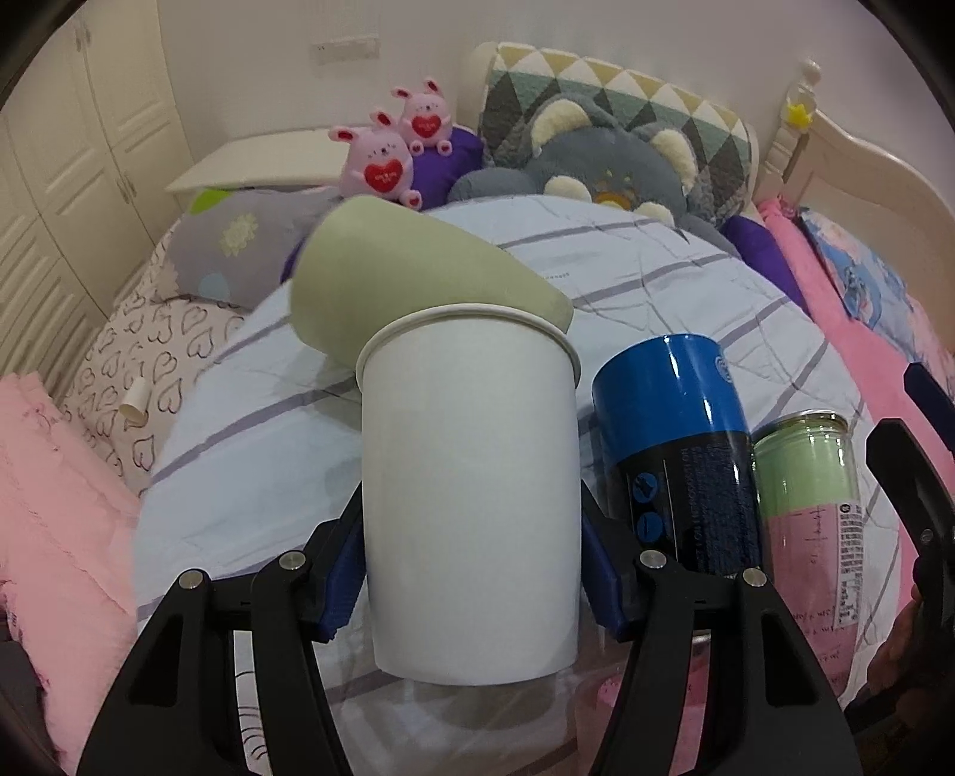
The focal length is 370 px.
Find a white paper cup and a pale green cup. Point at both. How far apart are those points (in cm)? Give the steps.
White paper cup: pixel (472, 502), depth ≈ 7.6 cm
Pale green cup: pixel (406, 281), depth ≈ 12.3 cm
Difference in the image plane ≈ 6.6 cm
Depth difference = 12.3 − 7.6 = 4.7 cm
Straight-line distance = √(difference in the image plane² + depth difference²) = √(6.6² + 4.7²) = 8.1 cm
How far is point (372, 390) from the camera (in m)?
0.10
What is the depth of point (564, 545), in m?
0.08
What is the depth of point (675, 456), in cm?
10.6
